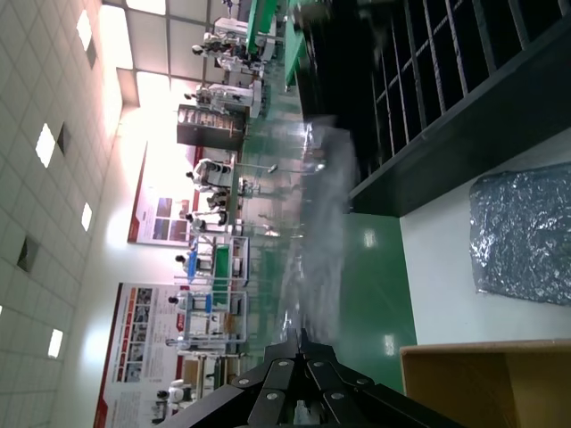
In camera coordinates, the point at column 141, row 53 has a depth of 26ft.
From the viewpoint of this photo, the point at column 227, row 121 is 27ft away.
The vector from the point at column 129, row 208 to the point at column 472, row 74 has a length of 28ft.
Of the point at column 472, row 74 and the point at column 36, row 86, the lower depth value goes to the point at column 472, row 74.
